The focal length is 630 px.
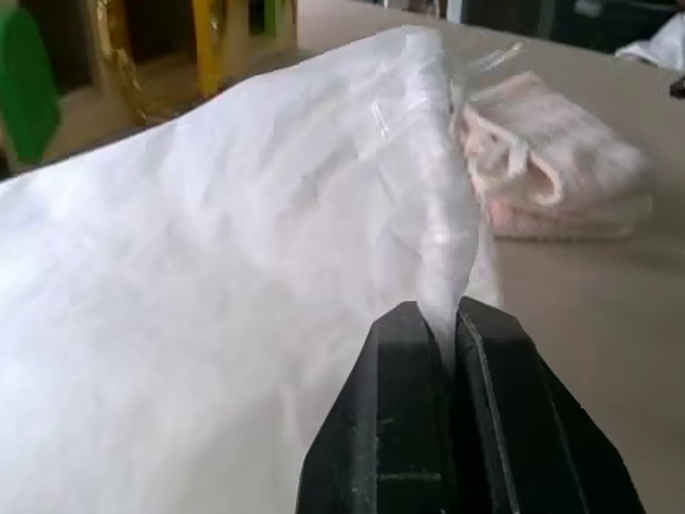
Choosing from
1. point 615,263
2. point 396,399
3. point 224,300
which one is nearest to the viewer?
point 396,399

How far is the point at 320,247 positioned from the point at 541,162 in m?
0.208

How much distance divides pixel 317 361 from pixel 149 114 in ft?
1.074

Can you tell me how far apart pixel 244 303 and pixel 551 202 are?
0.712ft

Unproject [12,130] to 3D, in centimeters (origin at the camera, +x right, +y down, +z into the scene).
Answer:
(-16.5, -6.3, 32.5)

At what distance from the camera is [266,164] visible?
0.155 meters

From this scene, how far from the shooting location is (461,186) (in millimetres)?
114

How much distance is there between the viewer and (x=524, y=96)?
0.395 m

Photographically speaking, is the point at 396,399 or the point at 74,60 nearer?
the point at 396,399

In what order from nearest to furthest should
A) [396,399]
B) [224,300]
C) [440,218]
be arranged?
[396,399] < [440,218] < [224,300]

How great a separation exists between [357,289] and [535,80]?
331mm

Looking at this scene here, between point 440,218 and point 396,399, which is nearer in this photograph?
point 396,399

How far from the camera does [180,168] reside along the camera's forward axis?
0.551ft

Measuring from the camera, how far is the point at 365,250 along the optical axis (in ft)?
0.410

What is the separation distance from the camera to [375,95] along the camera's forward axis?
0.494 feet

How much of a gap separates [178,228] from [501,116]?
0.268 m

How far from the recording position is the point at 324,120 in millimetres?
154

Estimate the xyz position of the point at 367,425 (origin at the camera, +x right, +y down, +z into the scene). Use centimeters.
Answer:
(0.3, 1.8, 6.5)

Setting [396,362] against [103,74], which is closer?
[396,362]

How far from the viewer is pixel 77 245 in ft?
0.520

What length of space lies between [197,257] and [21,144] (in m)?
0.232

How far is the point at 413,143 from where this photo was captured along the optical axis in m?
0.130

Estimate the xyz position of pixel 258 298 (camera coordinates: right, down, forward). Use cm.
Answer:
(-1.8, 0.9, 13.6)
